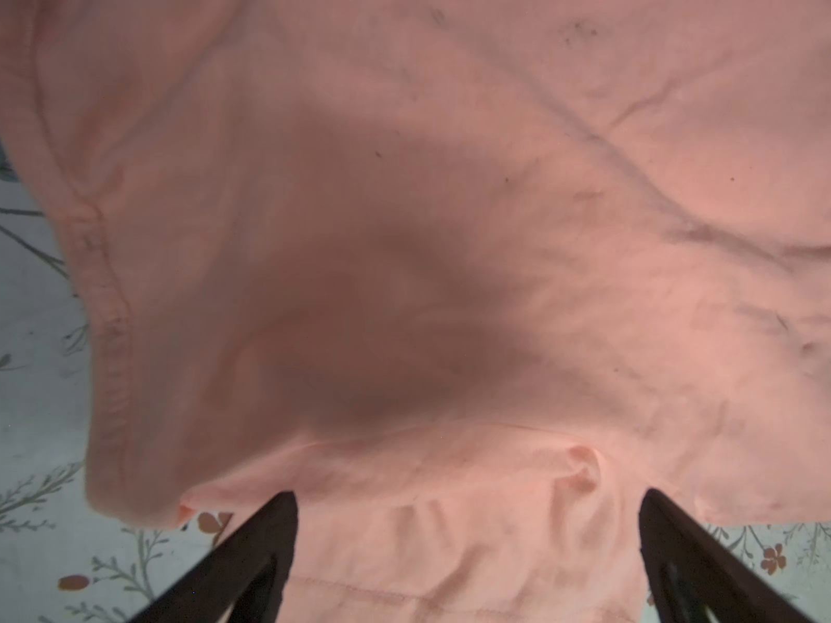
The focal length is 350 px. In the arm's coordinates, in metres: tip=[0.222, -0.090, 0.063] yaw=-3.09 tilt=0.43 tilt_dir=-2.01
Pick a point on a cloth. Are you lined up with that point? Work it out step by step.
Cloth: pixel (506, 242)
Where the gripper would land: (436, 431)
Gap right in the image ~ 0.029 m
Gap up in the image ~ 0.073 m
Image right, in the arm's axes = (cos(yaw), sin(yaw)) = (cos(-3.09), sin(-3.09)) = (-0.999, -0.052)
Image up, in the arm's axes = (-sin(yaw), cos(yaw)) = (0.052, -0.999)
Move = gap right * image right + gap up * image up = 0.029 * (-0.999, -0.052) + 0.073 * (0.052, -0.999) = (-0.025, -0.074) m
Target = tip + move = (0.222, -0.090) + (-0.025, -0.074) = (0.197, -0.164) m
Length of the move = sqrt((-0.025)**2 + (-0.074)**2) = 0.078 m
Lined up (within 0.02 m)? 0.078 >= 0.02, so no
